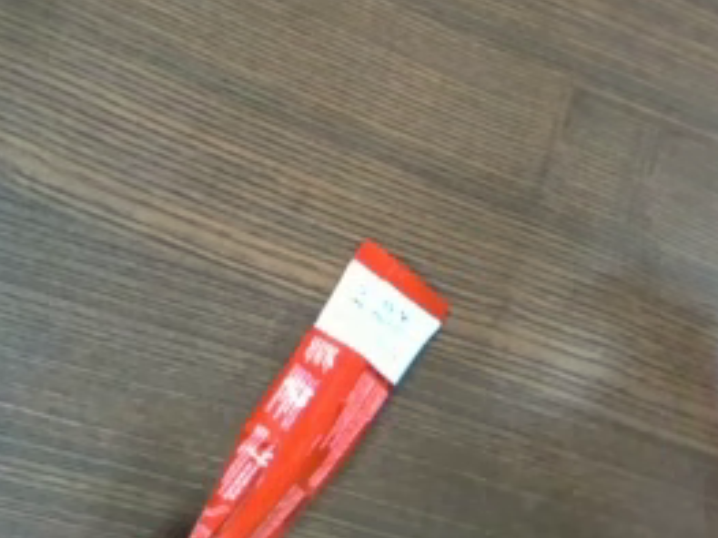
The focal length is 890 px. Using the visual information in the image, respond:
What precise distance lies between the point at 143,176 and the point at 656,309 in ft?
0.586

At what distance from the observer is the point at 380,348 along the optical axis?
26.8 cm

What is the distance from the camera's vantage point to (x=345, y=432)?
0.856ft

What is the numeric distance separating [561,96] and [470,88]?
0.034 meters

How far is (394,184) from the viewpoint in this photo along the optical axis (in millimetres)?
283

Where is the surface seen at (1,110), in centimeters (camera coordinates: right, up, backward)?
(-10.2, 4.5, -24.5)

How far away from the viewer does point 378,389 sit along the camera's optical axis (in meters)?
0.266

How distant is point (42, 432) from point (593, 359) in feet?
0.577

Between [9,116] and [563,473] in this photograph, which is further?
[563,473]

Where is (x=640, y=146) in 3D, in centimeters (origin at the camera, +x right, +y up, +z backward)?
(9.8, 4.3, -31.2)

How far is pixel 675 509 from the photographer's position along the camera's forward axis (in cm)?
31.2

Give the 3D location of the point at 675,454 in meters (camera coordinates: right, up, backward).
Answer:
(0.107, -0.062, -0.312)

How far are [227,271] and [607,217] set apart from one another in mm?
132

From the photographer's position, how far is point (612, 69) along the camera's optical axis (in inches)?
12.17

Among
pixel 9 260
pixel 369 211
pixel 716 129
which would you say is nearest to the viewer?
pixel 9 260

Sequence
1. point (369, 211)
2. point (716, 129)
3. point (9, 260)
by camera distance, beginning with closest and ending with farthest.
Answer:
1. point (9, 260)
2. point (369, 211)
3. point (716, 129)

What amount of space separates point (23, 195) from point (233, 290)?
2.62 inches

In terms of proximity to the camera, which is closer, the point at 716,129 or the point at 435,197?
the point at 435,197

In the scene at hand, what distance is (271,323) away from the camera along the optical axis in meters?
0.269

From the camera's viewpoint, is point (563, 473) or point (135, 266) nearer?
point (135, 266)

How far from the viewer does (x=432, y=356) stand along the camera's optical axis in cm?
28.5

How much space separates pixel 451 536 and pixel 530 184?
115mm

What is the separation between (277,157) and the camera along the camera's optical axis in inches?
10.65
